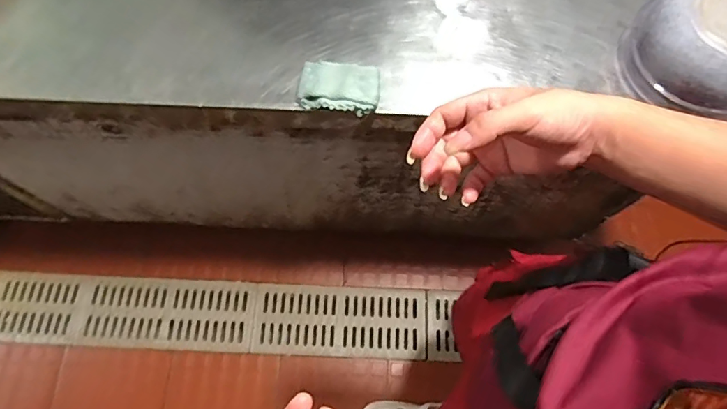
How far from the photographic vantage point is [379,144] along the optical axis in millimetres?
834

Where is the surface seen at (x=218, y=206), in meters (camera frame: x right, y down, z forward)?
(-0.357, 0.004, 1.158)

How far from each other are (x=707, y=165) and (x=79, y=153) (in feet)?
3.200

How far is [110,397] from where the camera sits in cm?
129.7

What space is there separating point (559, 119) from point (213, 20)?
61.5 cm

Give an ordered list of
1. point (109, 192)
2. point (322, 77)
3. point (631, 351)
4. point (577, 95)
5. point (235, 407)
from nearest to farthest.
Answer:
1. point (631, 351)
2. point (577, 95)
3. point (322, 77)
4. point (109, 192)
5. point (235, 407)

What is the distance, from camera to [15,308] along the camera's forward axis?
1384 mm

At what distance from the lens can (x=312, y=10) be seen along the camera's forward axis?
2.557 feet

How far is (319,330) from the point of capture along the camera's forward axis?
4.533 feet

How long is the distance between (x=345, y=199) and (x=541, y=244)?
1.916 ft

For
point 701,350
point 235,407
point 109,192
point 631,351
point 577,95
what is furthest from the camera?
point 235,407

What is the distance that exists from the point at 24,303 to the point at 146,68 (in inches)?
41.30

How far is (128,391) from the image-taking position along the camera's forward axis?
4.291 feet

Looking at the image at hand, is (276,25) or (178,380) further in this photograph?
(178,380)

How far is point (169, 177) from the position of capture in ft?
3.303

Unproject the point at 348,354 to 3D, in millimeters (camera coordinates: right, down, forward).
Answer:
(-43, 433, 1358)

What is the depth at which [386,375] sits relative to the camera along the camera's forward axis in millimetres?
1337

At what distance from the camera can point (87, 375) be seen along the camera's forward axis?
131.3 cm

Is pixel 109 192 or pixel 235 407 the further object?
pixel 235 407

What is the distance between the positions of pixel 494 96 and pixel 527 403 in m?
0.245

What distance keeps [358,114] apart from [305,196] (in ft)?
1.357

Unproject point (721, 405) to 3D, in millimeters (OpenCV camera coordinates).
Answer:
(163, 91, 214)
